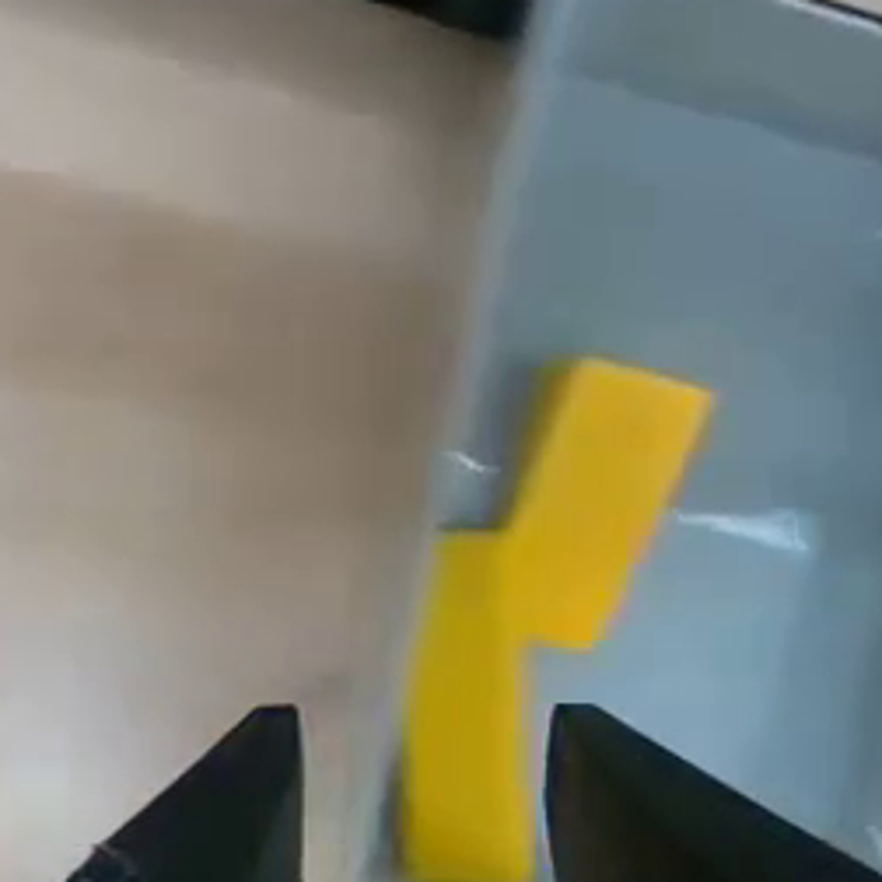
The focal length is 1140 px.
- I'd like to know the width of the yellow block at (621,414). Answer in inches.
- 1.2in
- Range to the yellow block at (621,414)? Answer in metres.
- 0.234m
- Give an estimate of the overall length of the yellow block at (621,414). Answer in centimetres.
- 5.9cm
